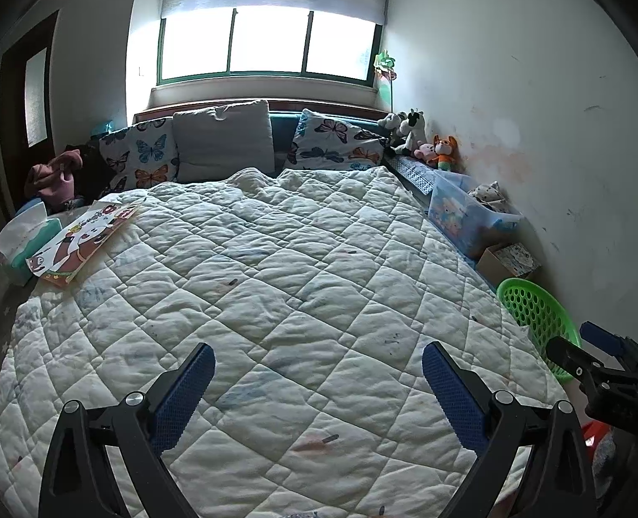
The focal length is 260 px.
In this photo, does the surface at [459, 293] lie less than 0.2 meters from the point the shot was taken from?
no
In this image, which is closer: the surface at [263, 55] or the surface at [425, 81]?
surface at [425, 81]
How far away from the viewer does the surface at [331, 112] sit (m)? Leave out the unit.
1.82
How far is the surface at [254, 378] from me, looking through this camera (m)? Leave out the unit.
0.22
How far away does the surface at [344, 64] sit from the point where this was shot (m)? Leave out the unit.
1.99
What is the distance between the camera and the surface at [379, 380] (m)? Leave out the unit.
0.23
